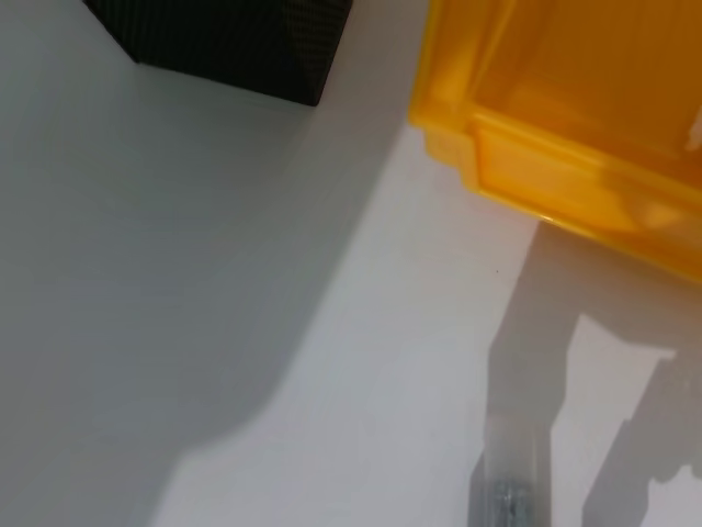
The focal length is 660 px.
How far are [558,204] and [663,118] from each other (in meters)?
0.062

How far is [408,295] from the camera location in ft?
0.685

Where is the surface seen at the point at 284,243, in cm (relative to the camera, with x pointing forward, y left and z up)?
(21.8, 2.4, 0.7)

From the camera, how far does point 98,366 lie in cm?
21.6

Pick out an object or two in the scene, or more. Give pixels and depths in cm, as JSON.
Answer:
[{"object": "knife", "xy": [507, 500], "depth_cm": 19.1}, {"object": "pen holder", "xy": [231, 45], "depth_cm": 20.2}]

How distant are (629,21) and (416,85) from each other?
10.8cm

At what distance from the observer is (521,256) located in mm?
208

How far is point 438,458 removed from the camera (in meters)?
0.196

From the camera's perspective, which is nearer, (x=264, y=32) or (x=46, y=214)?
(x=264, y=32)

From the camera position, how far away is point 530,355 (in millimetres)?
200

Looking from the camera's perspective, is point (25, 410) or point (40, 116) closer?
point (25, 410)

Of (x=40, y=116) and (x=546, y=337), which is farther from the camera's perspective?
(x=40, y=116)

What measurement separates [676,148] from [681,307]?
0.160 ft

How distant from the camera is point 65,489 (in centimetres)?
20.8

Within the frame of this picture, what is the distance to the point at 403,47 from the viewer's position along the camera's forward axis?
9.04 inches

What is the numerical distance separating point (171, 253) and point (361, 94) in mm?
83

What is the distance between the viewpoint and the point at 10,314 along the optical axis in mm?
223

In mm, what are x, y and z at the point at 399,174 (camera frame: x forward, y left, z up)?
(219, -14, 30)
